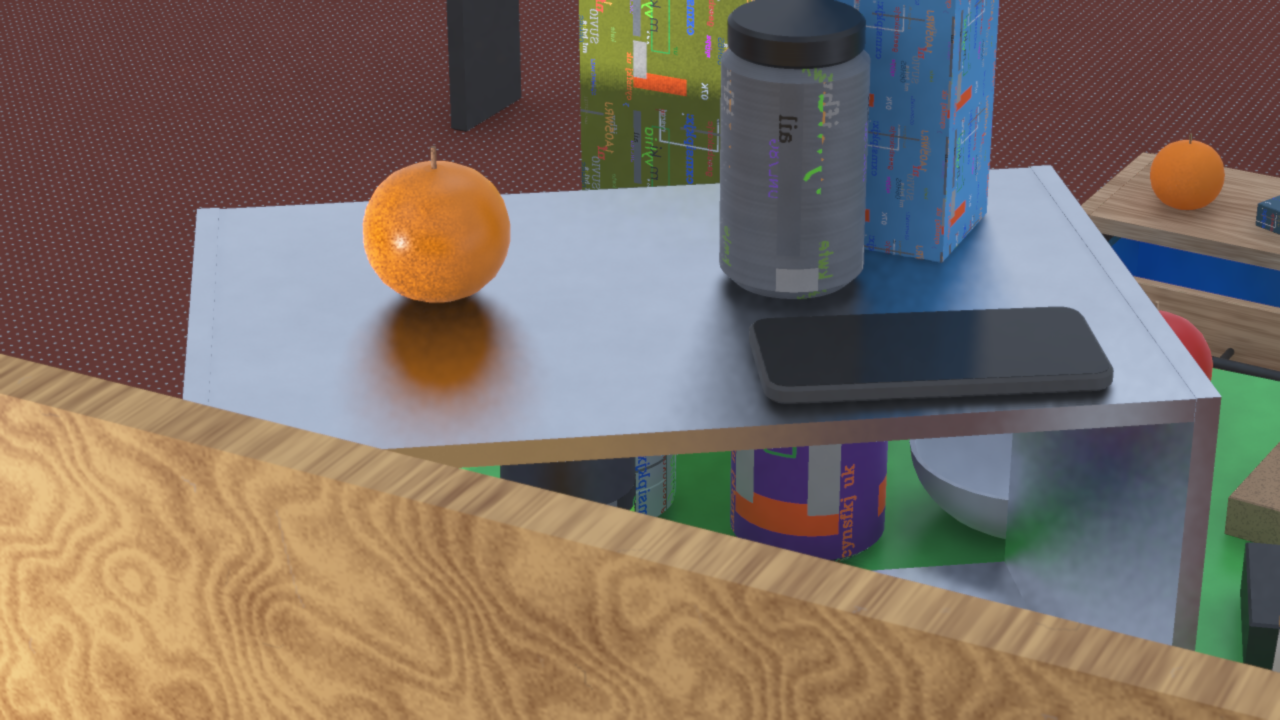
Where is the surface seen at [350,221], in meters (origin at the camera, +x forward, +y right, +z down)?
(1.262, -0.142, -0.068)

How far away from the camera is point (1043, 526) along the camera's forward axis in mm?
1338

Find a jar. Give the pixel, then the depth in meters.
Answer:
[793, 147], 1.138 meters

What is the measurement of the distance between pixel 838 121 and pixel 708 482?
1.420 feet

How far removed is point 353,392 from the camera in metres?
1.092

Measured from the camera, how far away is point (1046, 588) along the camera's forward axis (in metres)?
1.339

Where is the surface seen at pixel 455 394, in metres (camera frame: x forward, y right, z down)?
(1.090, -0.078, 0.015)

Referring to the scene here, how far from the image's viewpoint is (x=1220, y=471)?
5.051 ft

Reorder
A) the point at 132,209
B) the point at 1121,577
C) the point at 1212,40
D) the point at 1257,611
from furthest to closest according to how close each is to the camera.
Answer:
the point at 1212,40
the point at 132,209
the point at 1257,611
the point at 1121,577

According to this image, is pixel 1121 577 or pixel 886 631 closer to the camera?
pixel 886 631

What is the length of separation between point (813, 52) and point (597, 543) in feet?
1.722

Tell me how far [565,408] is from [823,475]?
361 millimetres

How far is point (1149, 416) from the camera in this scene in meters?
1.084

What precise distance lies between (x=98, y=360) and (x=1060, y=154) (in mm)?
1713

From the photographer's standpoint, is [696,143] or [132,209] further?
[132,209]

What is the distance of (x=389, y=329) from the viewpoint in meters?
1.149

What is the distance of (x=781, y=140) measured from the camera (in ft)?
3.732

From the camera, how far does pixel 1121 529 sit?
47.27 inches
